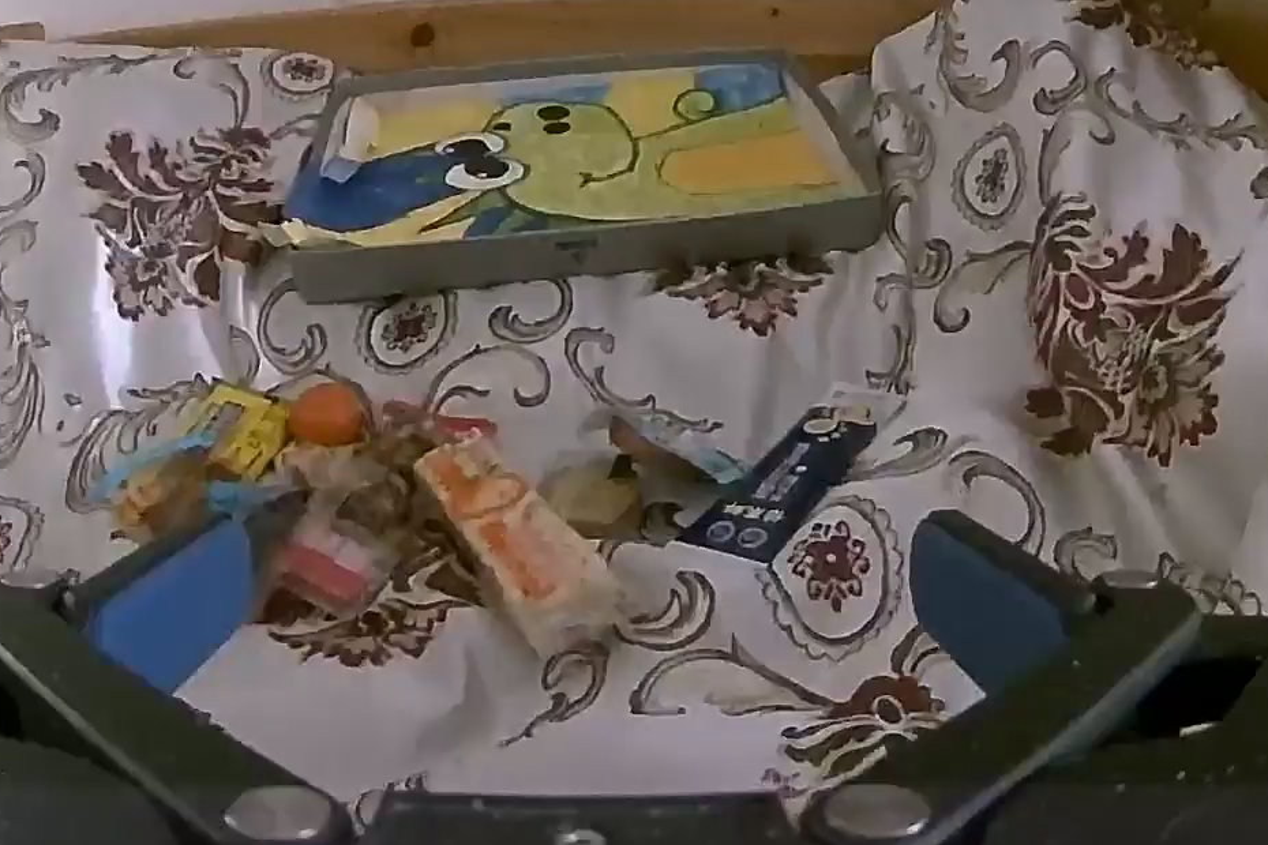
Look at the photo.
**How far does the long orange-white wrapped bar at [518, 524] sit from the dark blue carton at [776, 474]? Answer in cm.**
Approximately 12.7 cm.

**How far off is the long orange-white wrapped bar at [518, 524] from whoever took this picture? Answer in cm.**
Approximately 37.5 cm.

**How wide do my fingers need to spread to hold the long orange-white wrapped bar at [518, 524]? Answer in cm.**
Approximately 3.6 cm.

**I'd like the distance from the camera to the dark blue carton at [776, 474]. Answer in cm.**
Approximately 43.9 cm.

